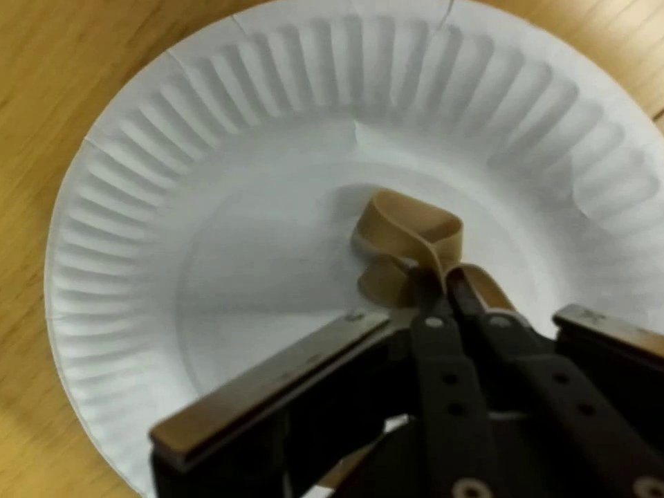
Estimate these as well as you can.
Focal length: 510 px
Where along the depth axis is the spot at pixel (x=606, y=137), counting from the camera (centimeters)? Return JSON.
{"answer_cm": 14.9}

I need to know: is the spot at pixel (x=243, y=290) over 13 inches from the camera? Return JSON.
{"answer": false}

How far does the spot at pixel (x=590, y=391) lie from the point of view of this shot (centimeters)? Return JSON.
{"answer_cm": 8.7}

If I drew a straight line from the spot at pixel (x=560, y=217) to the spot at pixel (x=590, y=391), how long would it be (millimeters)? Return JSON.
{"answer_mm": 86}

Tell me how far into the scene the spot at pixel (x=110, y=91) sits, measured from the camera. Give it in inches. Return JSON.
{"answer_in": 6.8}

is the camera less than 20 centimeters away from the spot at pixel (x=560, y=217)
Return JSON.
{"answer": true}

